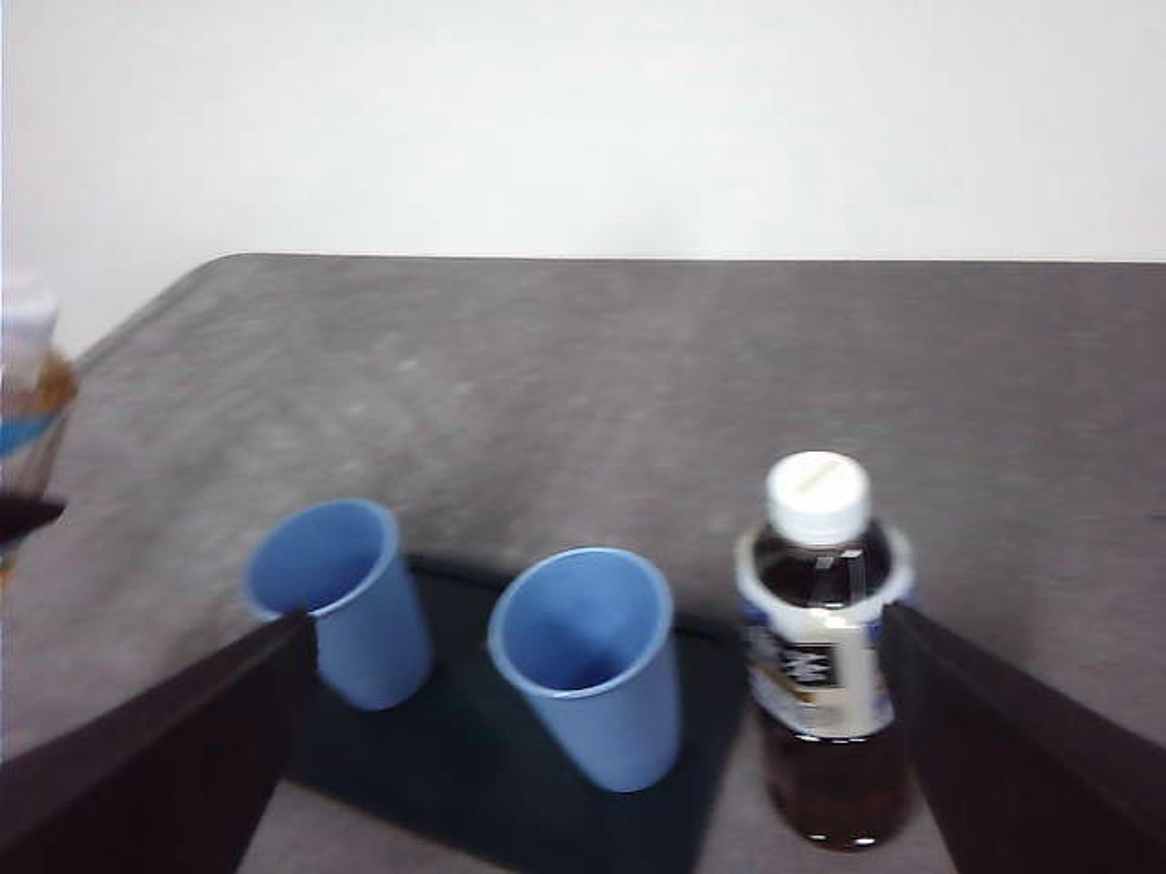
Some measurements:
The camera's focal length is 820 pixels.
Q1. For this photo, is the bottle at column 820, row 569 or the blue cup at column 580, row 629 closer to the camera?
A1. The bottle

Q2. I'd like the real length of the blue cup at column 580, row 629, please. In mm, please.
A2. 114 mm

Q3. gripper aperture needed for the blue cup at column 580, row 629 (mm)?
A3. 77 mm

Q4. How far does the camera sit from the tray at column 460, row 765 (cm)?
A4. 44.2 cm

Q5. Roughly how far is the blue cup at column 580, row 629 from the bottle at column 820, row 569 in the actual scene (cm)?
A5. 17.6 cm

